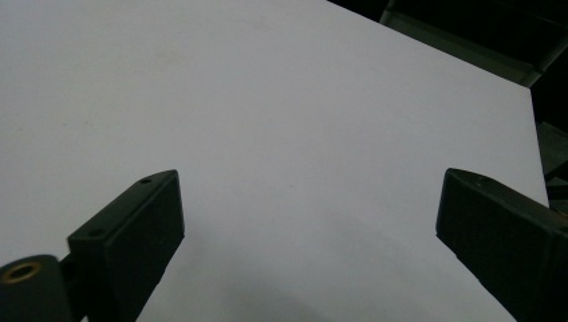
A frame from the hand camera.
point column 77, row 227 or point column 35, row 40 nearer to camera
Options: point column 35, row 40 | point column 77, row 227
point column 77, row 227
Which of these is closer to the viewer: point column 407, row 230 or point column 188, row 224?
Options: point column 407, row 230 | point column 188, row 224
point column 188, row 224
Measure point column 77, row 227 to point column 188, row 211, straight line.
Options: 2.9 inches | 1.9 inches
1.9 inches
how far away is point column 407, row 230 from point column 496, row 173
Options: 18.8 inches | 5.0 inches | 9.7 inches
5.0 inches
